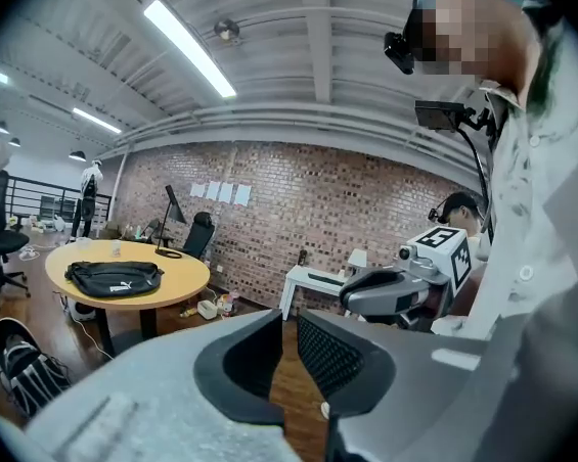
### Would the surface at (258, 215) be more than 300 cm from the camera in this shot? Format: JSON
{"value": false}

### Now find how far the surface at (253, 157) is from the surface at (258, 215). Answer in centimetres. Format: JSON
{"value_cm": 87}

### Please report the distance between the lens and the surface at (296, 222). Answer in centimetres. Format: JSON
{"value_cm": 195}

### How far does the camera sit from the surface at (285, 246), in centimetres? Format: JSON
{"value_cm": 195}

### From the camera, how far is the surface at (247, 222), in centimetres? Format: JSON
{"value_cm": 208}

